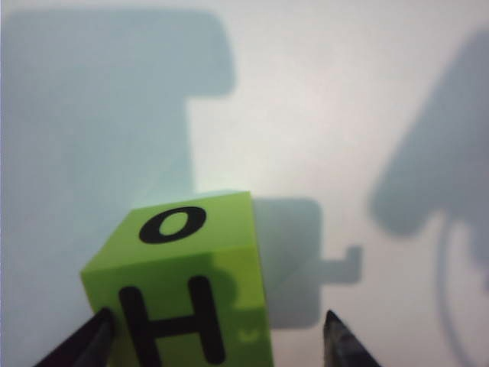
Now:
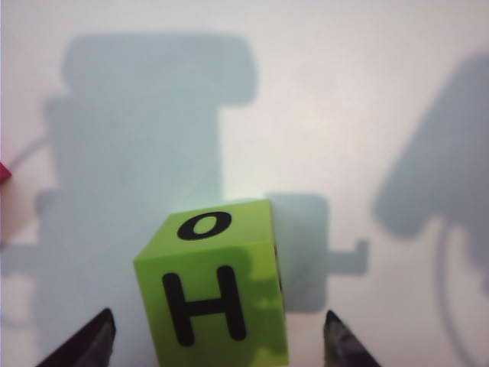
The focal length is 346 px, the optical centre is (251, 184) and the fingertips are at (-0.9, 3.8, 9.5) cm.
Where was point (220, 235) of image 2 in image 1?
[191, 237]
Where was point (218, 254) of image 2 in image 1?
[189, 261]
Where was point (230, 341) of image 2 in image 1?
out of view
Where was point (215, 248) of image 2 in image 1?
[185, 254]
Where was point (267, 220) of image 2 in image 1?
[248, 218]
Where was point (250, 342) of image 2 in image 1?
out of view
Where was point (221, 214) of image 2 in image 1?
[193, 210]
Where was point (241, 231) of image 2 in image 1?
[218, 232]
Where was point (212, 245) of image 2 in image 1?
[182, 250]
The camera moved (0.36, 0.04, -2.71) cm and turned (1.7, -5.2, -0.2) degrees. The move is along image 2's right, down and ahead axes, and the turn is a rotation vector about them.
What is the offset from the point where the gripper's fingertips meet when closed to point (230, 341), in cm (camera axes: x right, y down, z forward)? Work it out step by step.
In image 1: out of view, so can't triangulate
Depth ≈ 12.6 cm
Right of the camera = (x − centre x) × depth ÷ focal length = (230 − 251) × 12.6 ÷ 346 = -0.8 cm
Down from the camera = (y − centre y) × depth ÷ focal length = (341 − 184) × 12.6 ÷ 346 = 5.7 cm
From the fingertips = (right, down, depth) − fingertips = (-0.8, 5.7, 12.6) − (-0.9, 3.8, 9.5) = (0.1, 1.9, 3.1) cm
Between the fingers? no
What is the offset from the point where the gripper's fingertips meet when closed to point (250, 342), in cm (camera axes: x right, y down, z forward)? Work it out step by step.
In image 1: out of view, so can't triangulate
Depth ≈ 12.5 cm
Right of the camera = (x − centre x) × depth ÷ focal length = (250 − 251) × 12.5 ÷ 346 = 0.0 cm
Down from the camera = (y − centre y) × depth ÷ focal length = (342 − 184) × 12.5 ÷ 346 = 5.7 cm
From the fingertips = (right, down, depth) − fingertips = (0.0, 5.7, 12.5) − (-0.9, 3.8, 9.5) = (0.9, 1.9, 3.0) cm
Between the fingers? no
